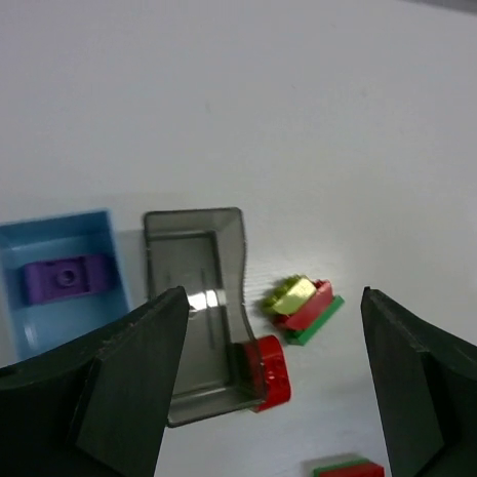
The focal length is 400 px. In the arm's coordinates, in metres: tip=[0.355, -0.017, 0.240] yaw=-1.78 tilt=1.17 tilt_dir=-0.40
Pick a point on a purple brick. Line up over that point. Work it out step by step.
Purple brick: at (78, 276)
Going straight down, the gripper lands at: (176, 329)
Offset right in the picture: about -0.082 m
Offset up in the picture: about 0.039 m
Picture right, in the arm's axes = (cos(yaw), sin(yaw)) = (cos(-1.78), sin(-1.78)) = (-0.208, -0.978)
Picture up, in the arm's axes = (-sin(yaw), cos(yaw)) = (0.978, -0.208)
Move = offset right * picture right + offset up * picture up = -0.082 * (-0.208, -0.978) + 0.039 * (0.978, -0.208) = (0.055, 0.072) m
Goal = tip + move = (0.355, -0.017) + (0.055, 0.072) = (0.410, 0.055) m
Length of the move = sqrt(0.055^2 + 0.072^2) = 0.091 m
Lined up before the move (within 0.02 m)? 0.091 >= 0.02, so no
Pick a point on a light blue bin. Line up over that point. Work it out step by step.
Light blue bin: at (42, 327)
Going straight down, the gripper lands at: (176, 329)
Offset right in the picture: about -0.104 m
Offset up in the picture: about 0.000 m
Picture right, in the arm's axes = (cos(yaw), sin(yaw)) = (cos(-1.78), sin(-1.78)) = (-0.208, -0.978)
Picture up, in the arm's axes = (-sin(yaw), cos(yaw)) = (0.978, -0.208)
Move = offset right * picture right + offset up * picture up = -0.104 * (-0.208, -0.978) + 0.000 * (0.978, -0.208) = (0.022, 0.102) m
Goal = tip + move = (0.355, -0.017) + (0.022, 0.102) = (0.377, 0.085) m
Length of the move = sqrt(0.022^2 + 0.102^2) = 0.104 m
Lined up before the move (within 0.02 m)? 0.104 >= 0.02, so no
